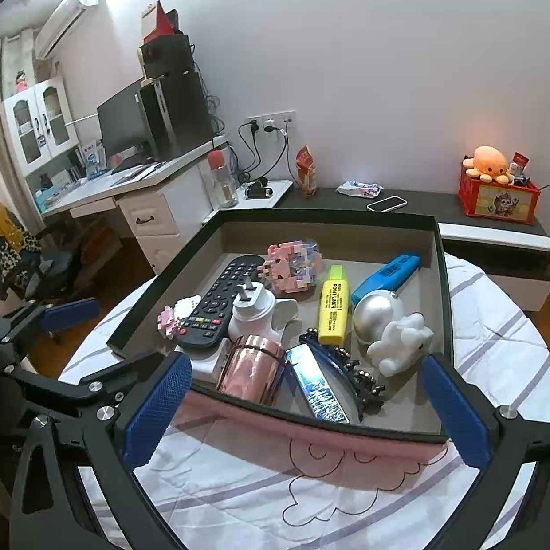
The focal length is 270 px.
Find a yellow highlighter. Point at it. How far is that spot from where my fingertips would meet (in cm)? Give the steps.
Where the fingertips would meet: pixel (306, 353), depth ≈ 12.9 cm
Yellow highlighter: pixel (335, 288), depth ≈ 26.3 cm
Ahead = object depth - fingertip depth = 26.3 - 12.9 = 13.4 cm
Right of the fingertips ≈ 2.9 cm
Down from the fingertips ≈ -2.6 cm
Total distance = √(ahead² + right² + down²) = √(13.4² + 2.9² + (-2.6)²) = 14.0 cm
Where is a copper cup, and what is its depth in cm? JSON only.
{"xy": [254, 368], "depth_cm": 18.4}
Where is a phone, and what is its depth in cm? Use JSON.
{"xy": [394, 202], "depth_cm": 106.1}
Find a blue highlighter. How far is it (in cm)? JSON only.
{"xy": [389, 278], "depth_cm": 26.6}
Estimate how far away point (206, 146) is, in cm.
107.8
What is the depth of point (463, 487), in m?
0.12
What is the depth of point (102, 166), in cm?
146.6
